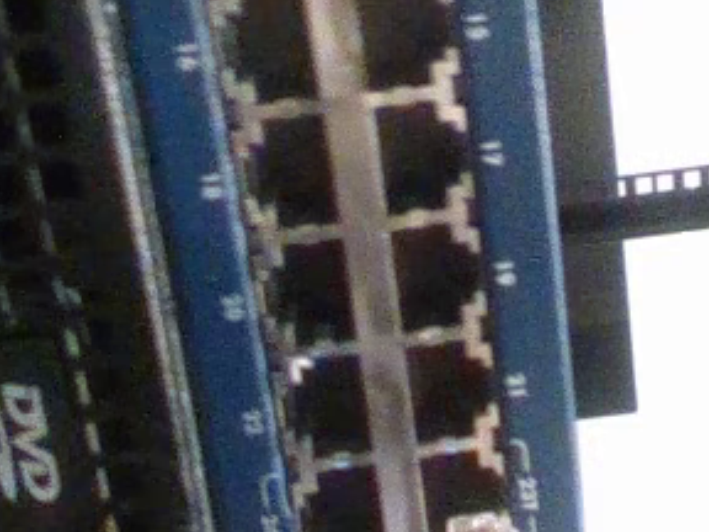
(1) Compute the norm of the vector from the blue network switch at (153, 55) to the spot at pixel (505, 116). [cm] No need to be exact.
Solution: 4 centimetres
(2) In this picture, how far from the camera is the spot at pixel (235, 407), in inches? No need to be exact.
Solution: 7 inches
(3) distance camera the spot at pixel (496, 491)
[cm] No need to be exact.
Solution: 18 centimetres
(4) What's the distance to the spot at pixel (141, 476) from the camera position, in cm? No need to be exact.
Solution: 17 centimetres
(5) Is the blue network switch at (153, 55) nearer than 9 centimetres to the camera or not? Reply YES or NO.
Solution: NO
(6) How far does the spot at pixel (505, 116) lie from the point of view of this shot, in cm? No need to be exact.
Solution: 17 centimetres
